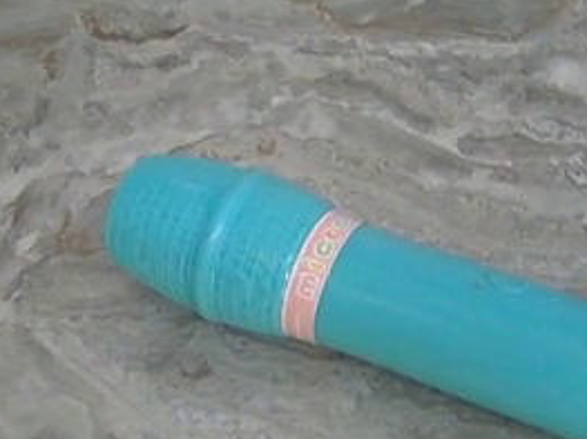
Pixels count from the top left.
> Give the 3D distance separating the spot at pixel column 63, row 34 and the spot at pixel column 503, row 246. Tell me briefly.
Estimated: 219mm.
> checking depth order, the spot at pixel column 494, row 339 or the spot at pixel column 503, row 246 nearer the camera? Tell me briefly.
Closer: the spot at pixel column 494, row 339
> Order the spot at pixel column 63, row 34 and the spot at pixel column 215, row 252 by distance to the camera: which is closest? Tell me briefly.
Looks like the spot at pixel column 215, row 252.
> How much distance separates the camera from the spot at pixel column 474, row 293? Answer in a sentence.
It's roughly 222mm from the lens.
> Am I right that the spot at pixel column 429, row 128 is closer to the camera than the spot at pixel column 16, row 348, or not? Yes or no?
No
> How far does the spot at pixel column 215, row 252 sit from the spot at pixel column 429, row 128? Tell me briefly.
Estimated: 118mm.
